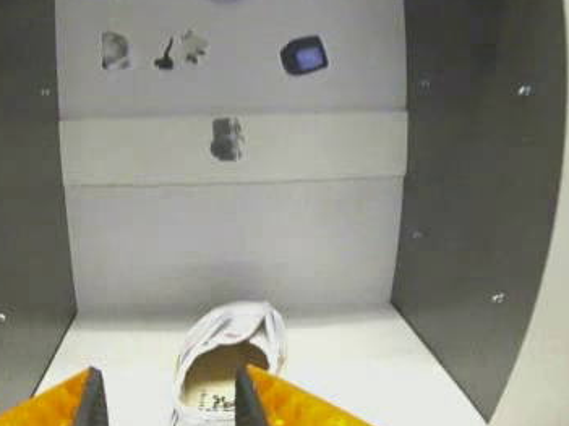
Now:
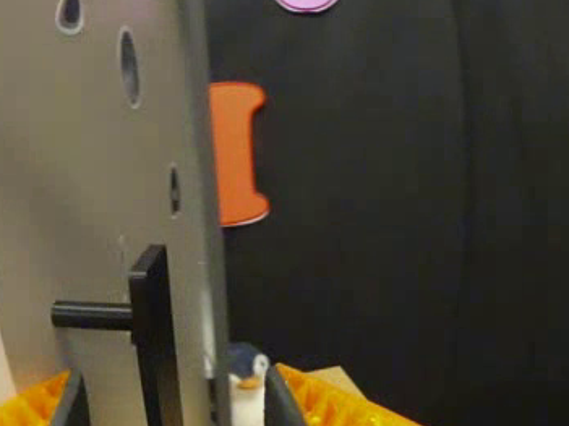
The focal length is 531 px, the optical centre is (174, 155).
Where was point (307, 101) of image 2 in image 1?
hidden
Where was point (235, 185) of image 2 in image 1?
hidden
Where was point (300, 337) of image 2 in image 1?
hidden
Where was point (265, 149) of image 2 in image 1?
hidden
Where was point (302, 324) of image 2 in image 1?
hidden
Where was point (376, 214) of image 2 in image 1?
out of view
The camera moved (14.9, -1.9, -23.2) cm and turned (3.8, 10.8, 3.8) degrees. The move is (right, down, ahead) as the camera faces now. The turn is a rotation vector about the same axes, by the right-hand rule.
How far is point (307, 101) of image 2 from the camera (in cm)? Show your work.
In image 1: hidden, so can't triangulate
Depth by eye ≈ 100.1 cm
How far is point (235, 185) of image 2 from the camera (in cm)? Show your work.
In image 1: hidden, so can't triangulate
Depth by eye ≈ 101.2 cm
